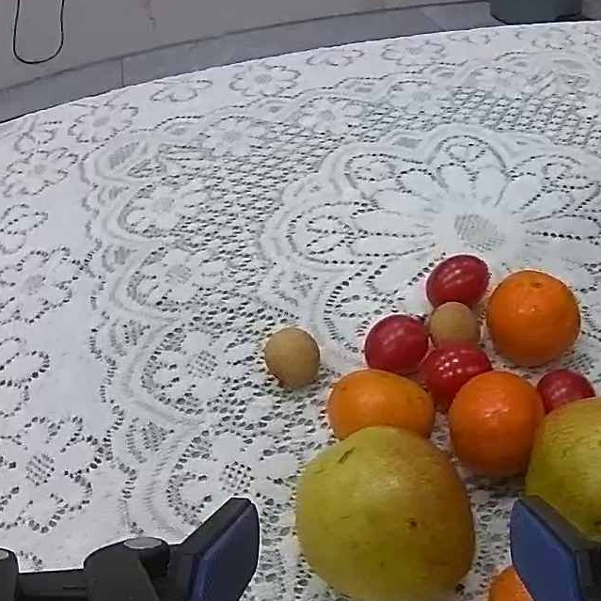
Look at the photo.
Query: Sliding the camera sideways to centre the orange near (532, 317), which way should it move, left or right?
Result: right
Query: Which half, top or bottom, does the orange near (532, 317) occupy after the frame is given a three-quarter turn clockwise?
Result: top
